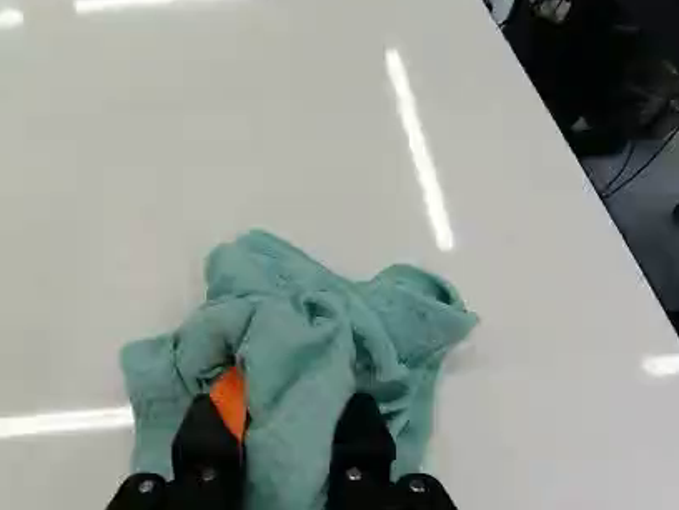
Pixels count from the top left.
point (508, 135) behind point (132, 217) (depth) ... 72 millimeters
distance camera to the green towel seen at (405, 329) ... 206 millimeters
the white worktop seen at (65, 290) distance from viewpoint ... 220 millimeters
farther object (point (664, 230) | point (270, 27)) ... point (664, 230)
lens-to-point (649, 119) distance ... 1471 millimeters
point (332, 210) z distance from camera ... 273 millimeters
